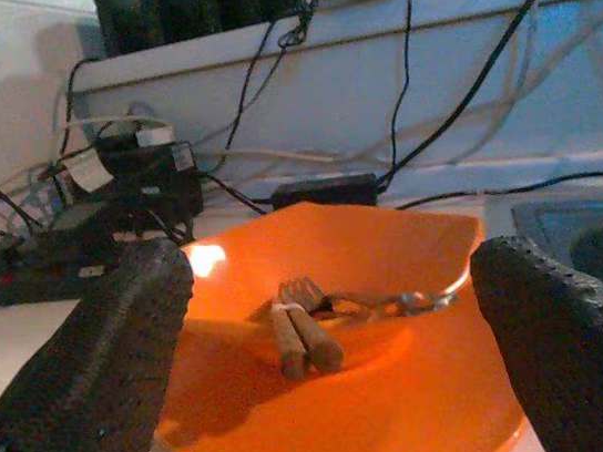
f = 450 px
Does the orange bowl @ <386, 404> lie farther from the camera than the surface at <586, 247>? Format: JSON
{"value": false}
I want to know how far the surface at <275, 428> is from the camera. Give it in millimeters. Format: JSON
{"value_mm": 216}
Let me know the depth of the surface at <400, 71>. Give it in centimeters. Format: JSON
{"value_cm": 52}
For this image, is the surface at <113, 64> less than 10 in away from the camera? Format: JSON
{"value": false}
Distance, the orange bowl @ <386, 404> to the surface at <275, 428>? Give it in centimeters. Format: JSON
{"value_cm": 6}
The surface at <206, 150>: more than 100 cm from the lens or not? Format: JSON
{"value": false}
